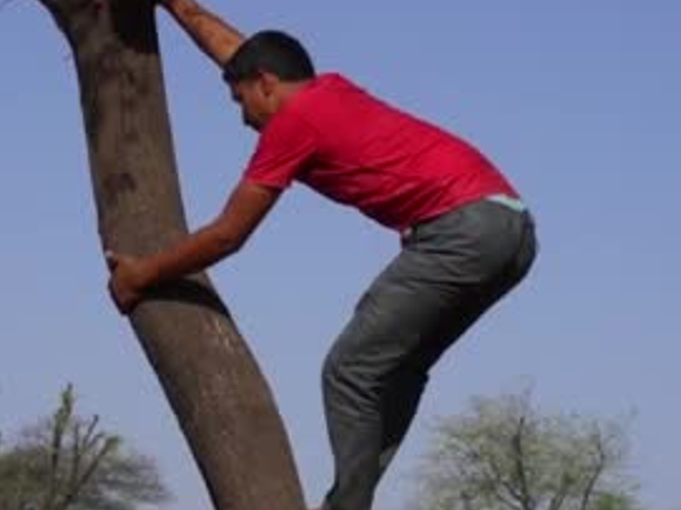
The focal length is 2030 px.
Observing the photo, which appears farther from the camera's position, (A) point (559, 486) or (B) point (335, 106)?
(A) point (559, 486)

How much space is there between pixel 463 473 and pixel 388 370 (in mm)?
42408

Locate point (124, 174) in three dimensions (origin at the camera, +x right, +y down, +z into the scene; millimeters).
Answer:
(-492, -183, 4627)

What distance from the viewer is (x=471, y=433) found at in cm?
4631

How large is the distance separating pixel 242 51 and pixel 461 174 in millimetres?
596

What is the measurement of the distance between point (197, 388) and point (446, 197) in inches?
27.7

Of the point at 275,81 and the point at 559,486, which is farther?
the point at 559,486

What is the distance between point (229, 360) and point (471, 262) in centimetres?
57

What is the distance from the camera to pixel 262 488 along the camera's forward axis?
4.27m

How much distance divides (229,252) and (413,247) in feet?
1.33

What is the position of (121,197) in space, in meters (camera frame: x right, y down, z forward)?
(-0.50, -0.13, 4.63)

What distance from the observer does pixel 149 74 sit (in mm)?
4700

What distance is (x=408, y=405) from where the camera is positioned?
183 inches

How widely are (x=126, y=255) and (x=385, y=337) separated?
24.3 inches

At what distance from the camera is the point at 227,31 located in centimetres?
518

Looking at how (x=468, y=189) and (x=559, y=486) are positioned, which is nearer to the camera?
(x=468, y=189)

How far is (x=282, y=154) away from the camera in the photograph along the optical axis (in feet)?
14.8

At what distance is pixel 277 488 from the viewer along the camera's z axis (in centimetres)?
428

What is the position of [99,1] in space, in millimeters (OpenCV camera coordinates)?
(-566, -595, 4760)

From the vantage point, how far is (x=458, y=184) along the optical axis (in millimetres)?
4537
